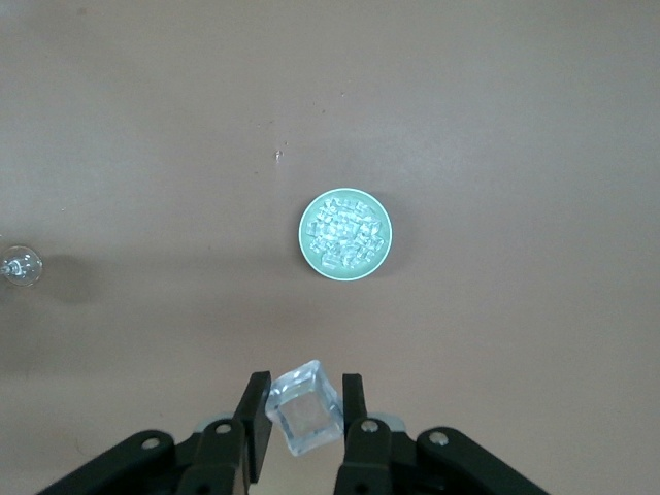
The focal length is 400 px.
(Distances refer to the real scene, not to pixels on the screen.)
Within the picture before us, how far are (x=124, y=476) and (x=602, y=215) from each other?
705 mm

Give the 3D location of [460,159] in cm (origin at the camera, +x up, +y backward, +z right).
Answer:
(13.7, -60.8, 19.6)

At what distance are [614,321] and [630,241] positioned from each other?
0.424 feet

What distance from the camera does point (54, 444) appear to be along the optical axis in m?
0.701

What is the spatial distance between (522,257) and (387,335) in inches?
9.72

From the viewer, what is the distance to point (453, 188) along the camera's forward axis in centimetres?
61.5

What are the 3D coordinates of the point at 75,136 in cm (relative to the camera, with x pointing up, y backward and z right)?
(17.8, -62.4, -40.5)

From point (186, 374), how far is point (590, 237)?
69.2 cm

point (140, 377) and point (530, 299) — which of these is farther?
point (140, 377)

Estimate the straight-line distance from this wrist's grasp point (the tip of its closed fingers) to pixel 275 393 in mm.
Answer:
14

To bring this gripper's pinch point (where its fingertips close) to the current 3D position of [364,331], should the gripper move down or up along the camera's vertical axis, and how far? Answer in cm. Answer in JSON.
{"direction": "down", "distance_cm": 7.4}

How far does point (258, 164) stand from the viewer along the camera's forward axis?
2.034 ft

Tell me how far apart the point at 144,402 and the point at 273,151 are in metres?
0.482

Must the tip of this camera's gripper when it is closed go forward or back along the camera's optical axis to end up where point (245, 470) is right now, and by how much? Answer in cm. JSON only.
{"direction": "back", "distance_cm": 4.8}

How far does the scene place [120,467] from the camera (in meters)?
0.098

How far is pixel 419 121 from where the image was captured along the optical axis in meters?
0.603

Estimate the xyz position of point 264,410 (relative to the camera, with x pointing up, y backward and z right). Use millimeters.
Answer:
(-58, -142, -24)

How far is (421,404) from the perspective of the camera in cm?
66.6

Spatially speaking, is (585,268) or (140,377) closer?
(585,268)

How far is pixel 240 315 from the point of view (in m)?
0.655

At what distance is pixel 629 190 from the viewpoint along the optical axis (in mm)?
605

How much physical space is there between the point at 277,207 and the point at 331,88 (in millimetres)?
199

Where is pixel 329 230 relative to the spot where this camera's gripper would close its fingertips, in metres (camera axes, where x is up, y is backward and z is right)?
(0.088, -0.443, 0.006)

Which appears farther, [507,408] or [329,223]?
[507,408]

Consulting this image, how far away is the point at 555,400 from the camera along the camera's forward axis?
656mm
